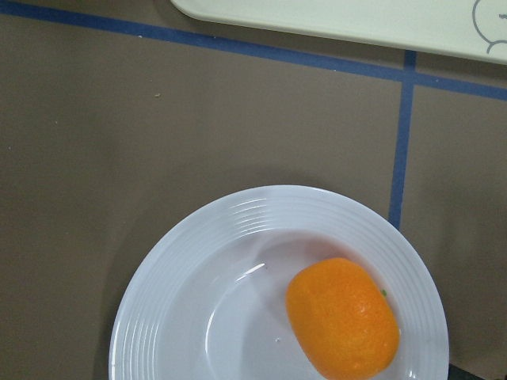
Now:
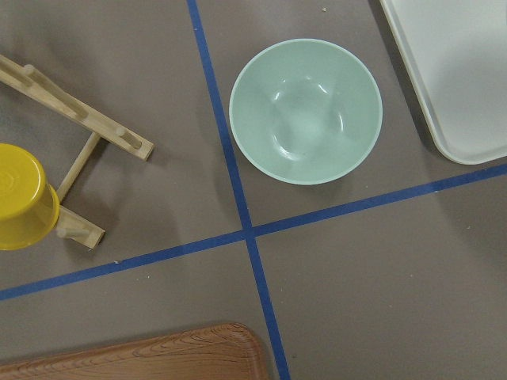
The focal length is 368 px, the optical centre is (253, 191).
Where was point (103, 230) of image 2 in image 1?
out of view
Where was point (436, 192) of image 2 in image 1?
[138, 37]
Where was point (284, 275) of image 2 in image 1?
out of view
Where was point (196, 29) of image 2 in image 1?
out of view
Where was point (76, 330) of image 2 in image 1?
out of view
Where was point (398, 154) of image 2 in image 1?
out of view
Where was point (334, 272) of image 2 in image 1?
out of view
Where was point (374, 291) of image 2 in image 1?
[0, 123]
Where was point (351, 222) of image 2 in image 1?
[12, 28]
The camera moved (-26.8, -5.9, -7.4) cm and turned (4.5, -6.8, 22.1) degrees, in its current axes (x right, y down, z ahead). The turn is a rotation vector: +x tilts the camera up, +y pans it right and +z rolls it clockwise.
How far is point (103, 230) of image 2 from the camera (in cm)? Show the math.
In image 1: out of view, so can't triangulate
Depth ~ 36.9 cm
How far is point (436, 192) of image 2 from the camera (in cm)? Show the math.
In image 1: (138, 37)
Lens distortion: small
Corrected for the turn = (138, 37) rotated by (-4.5, 6.8, -22.1) degrees = (145, 117)
Shift in x = 145 - 436 = -291 px
Pixels from centre = 145 - 253 = -108 px
Depth = (focal length * move right - pixels from centre * move ahead) / shift = (368 * (-26.8) - (-108) * (-7.4)) / (-291) = (-9862.4 - 799.2) / (-291) = -10661.6 / (-291) = 36.6 cm
